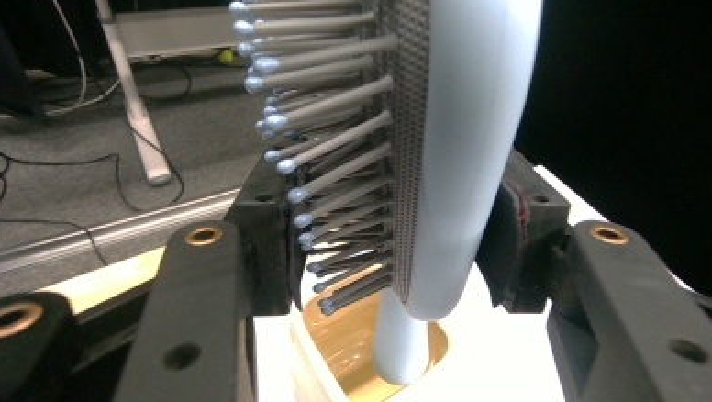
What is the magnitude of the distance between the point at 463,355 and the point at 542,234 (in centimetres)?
28.5

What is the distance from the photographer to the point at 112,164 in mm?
1344

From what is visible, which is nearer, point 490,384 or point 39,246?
point 490,384

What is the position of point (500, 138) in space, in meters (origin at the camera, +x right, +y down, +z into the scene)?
(0.025, -0.011, 0.069)

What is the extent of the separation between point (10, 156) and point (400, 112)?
168.6 cm

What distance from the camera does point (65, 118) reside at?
1469mm

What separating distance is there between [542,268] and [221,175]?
138.9cm

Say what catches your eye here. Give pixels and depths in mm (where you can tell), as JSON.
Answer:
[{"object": "cup", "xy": [344, 382]}, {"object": "hairbrush", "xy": [472, 114], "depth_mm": 65}]

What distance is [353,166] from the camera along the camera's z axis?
84mm

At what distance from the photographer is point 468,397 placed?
0.311 m

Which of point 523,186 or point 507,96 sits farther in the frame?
point 523,186

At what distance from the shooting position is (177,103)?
161.6 centimetres

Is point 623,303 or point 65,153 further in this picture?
point 65,153

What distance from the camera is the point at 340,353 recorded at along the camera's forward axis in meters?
0.305

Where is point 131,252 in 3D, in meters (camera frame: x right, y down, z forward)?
(-0.636, 0.145, 1.139)

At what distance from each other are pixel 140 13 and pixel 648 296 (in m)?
1.601

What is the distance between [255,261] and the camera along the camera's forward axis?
0.083m

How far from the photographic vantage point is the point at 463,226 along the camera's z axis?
3.19 inches
